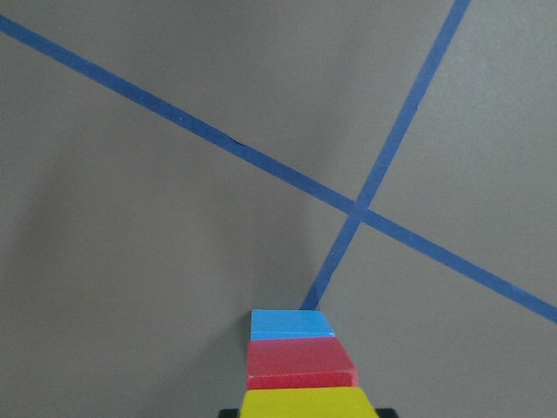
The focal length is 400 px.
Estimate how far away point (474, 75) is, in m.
0.281
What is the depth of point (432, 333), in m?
0.284
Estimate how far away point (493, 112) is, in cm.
28.2
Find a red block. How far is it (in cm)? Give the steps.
Pixel: (298, 361)
Edge pixels: (247, 364), (351, 361)
Size in the image = √((351 − 247)² + (364 − 361)²) = 104 px
Actual size ≈ 4.9 cm
Depth = focal length × actual size / size in the image = 400 × 4.9 / 104 = 18.8 cm
